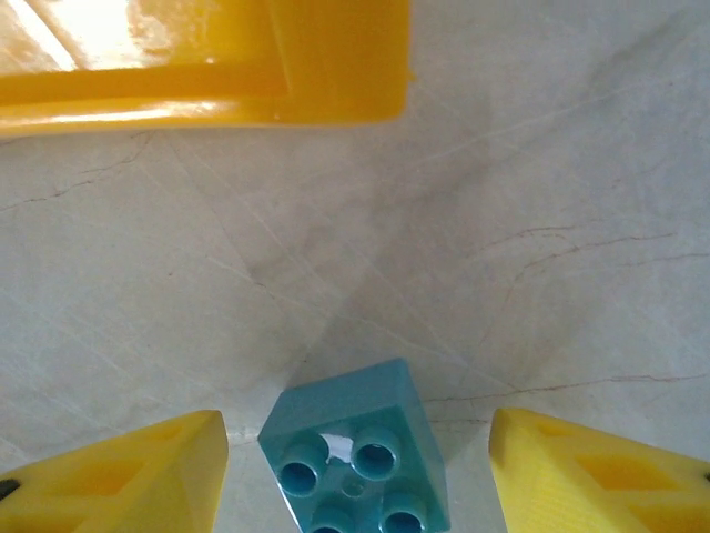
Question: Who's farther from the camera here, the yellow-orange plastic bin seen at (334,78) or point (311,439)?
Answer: point (311,439)

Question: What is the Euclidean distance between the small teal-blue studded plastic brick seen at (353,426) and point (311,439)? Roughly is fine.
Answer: 9mm

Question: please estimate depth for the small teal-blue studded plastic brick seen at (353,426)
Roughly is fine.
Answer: 86mm

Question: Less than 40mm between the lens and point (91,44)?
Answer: no

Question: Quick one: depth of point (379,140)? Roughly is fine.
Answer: 88mm

